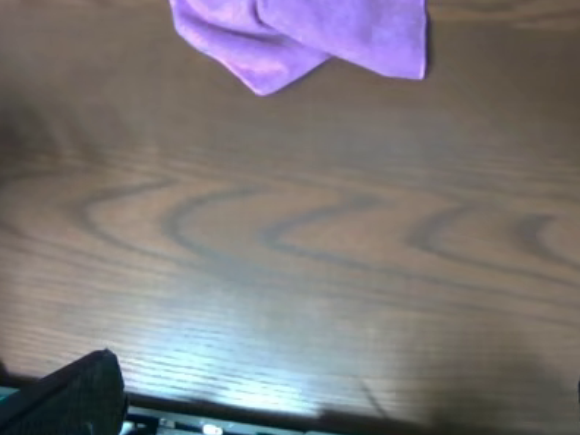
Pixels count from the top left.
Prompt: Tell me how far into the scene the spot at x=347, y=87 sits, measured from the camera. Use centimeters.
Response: Approx. 45.2 cm

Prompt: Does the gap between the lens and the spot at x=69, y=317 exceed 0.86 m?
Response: Nope

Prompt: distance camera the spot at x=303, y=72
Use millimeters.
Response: Approx. 456 mm

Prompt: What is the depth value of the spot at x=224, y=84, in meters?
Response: Approx. 0.478 m

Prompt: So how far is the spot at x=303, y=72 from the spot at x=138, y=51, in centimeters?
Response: Approx. 17.6 cm

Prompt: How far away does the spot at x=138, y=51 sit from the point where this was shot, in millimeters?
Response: Approx. 502 mm

